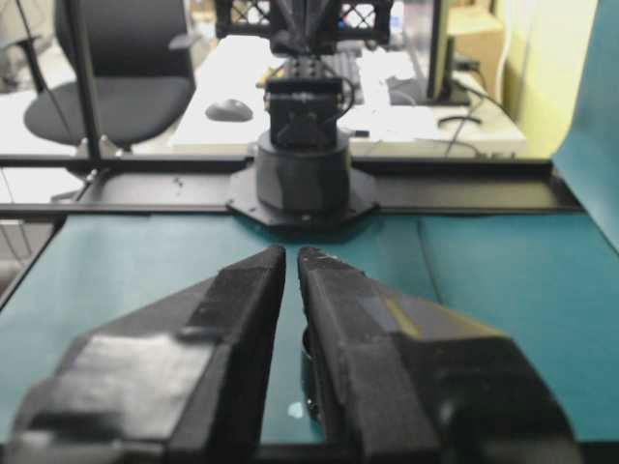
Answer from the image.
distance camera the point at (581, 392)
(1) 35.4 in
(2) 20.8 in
2
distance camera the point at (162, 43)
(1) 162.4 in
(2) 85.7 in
2
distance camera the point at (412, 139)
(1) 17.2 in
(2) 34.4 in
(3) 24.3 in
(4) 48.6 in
4
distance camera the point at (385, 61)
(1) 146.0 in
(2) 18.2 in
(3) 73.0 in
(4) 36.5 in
3
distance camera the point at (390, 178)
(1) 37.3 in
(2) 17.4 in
1
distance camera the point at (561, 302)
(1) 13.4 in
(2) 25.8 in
2
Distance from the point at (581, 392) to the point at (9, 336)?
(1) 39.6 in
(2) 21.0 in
2
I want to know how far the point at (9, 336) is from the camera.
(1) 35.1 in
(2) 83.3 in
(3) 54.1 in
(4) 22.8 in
4
